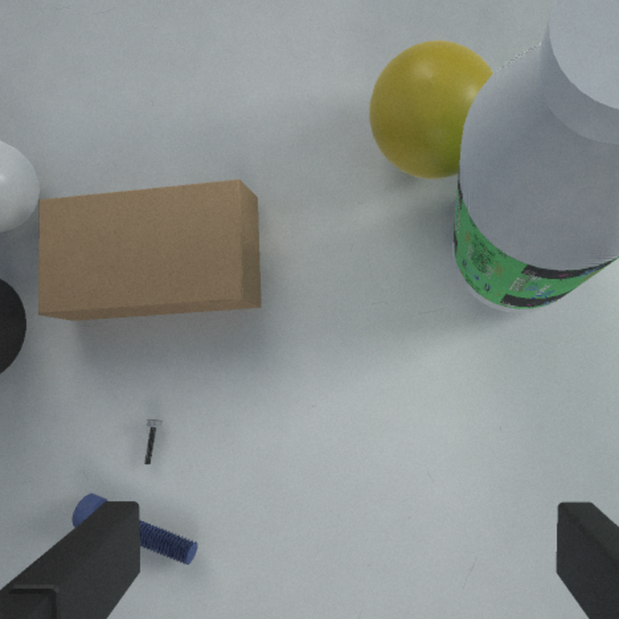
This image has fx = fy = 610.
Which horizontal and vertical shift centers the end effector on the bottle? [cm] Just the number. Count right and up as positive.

4.7, 8.5

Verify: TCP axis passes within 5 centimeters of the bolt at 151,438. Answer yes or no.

No.

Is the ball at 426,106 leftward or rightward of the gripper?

right

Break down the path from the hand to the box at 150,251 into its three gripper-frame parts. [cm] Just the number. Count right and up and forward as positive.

-8.4, 7.7, 10.9

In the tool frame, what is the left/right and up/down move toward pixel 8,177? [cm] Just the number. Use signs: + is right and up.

-14.9, 11.0

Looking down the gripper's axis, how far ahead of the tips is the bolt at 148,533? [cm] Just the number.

10.5

